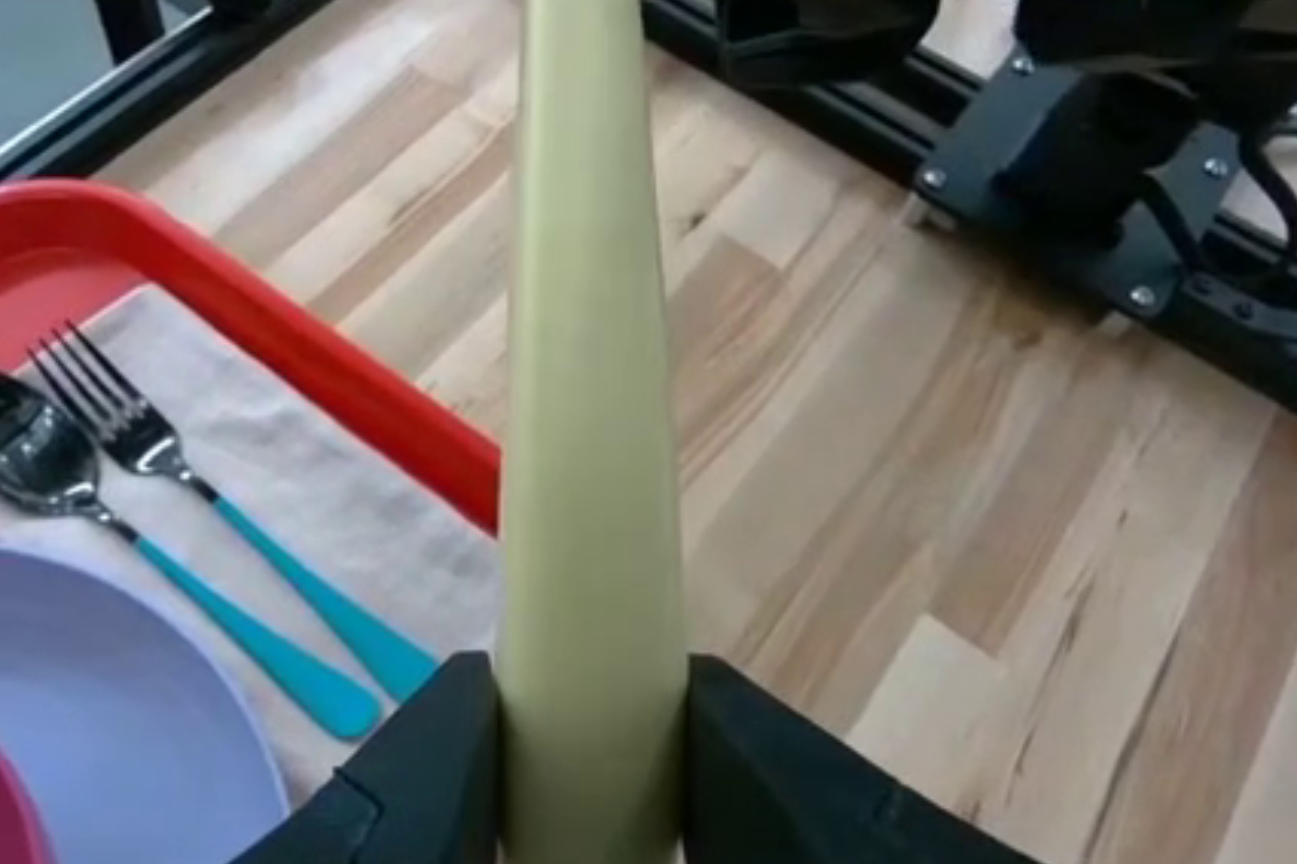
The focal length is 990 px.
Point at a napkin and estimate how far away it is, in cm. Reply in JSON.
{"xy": [361, 523], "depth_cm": 37.9}
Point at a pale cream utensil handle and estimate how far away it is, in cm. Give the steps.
Location: (590, 557)
Edges: (505, 471), (672, 471)
Span in pixels = 672 - 505 = 167 px
Physical span ≈ 1.6 cm
Distance = focal length * physical span / span in pixels = 990 * 1.6 / 167 = 9.5 cm
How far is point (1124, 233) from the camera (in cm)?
45.7
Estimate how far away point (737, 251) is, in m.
0.466
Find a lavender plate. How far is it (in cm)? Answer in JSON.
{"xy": [83, 679], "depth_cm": 33.9}
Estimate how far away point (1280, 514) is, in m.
0.428
